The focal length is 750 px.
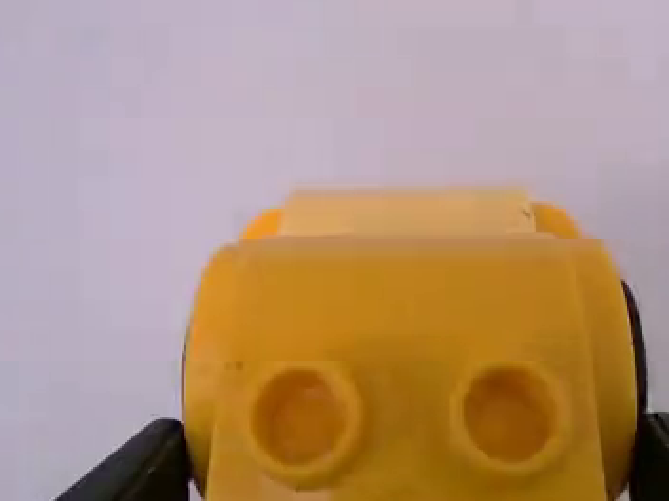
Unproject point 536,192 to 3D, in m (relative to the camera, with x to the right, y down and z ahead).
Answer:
(0.051, -0.015, 0.183)

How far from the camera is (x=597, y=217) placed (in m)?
0.181

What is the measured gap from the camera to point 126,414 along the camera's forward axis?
18.8 cm

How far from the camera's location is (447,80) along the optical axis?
0.189m

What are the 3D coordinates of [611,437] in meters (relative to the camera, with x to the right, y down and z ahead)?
(0.029, 0.020, 0.078)

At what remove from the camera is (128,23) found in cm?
20.0

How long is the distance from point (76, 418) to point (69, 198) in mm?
54

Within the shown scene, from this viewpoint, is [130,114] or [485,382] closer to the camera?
[485,382]

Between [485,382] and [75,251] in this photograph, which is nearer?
[485,382]

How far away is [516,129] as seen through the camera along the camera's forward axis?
185mm

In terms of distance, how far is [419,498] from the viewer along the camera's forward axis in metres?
0.070

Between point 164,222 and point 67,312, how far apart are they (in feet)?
0.104

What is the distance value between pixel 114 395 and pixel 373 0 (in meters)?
0.119

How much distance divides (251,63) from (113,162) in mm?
43

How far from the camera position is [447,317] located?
7.5cm

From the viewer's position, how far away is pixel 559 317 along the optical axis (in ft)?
0.243

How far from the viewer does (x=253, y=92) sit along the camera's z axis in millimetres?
194

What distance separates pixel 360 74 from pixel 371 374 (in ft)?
0.430

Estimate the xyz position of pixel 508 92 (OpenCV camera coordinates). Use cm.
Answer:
(4.5, -4.1, 18.7)
